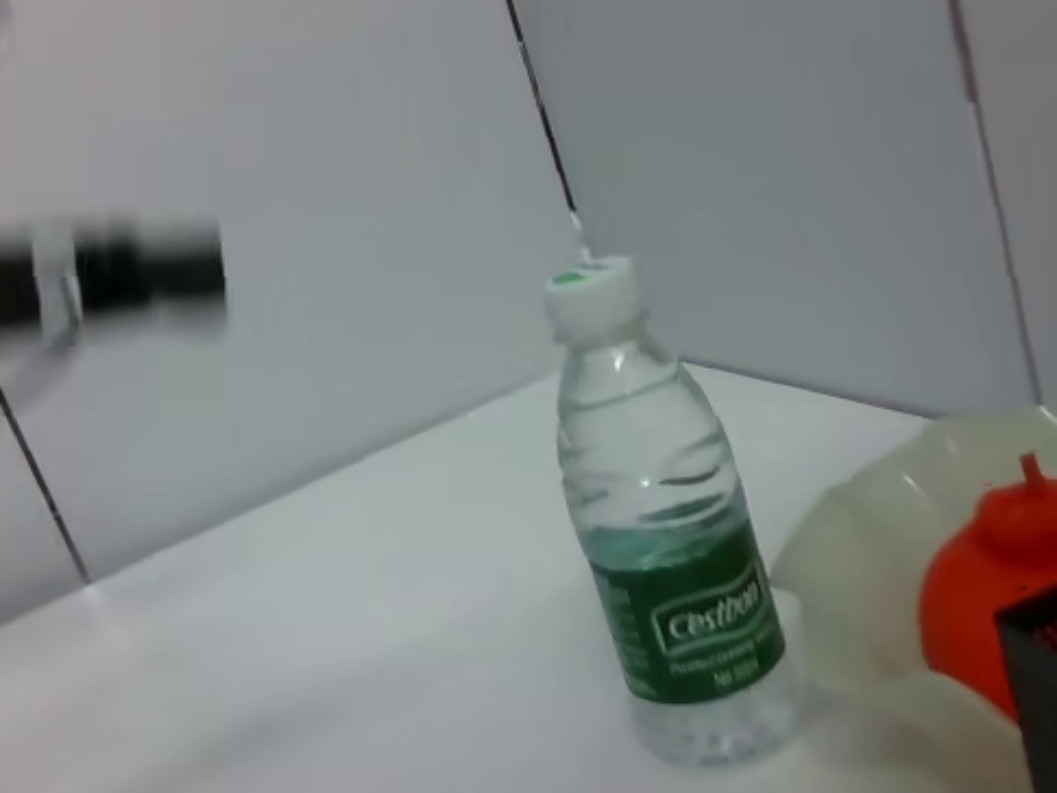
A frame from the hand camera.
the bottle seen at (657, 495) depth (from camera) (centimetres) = 43
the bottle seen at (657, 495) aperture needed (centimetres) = 6
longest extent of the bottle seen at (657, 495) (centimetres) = 18
